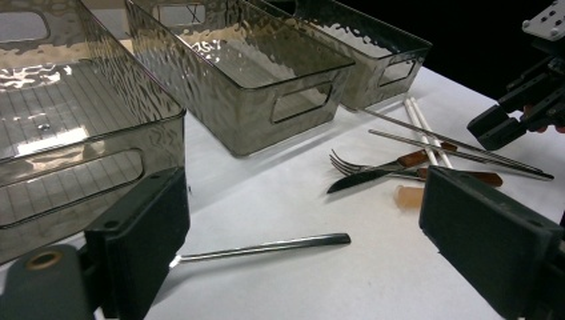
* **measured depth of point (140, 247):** 67 mm
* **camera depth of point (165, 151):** 203 mm
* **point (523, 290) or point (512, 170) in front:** point (523, 290)
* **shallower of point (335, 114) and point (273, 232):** point (273, 232)
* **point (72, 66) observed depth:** 348 mm
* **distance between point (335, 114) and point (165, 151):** 217 mm
